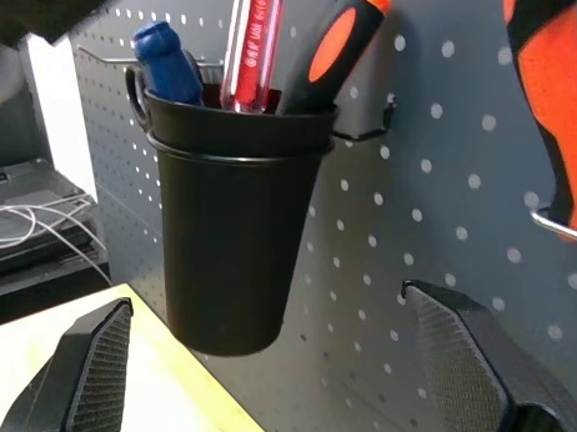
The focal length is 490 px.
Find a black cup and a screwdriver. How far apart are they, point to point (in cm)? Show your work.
Black cup: pixel (239, 172), depth ≈ 17.7 cm
Screwdriver: pixel (327, 59), depth ≈ 18.4 cm
Difference in the image plane ≈ 5.6 cm
Depth difference = 18.4 − 17.7 = 0.7 cm
Straight-line distance = √(difference in the image plane² + depth difference²) = √(5.6² + 0.7²) = 5.6 cm
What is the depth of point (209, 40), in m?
0.305
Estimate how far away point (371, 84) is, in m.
0.211
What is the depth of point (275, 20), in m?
0.198
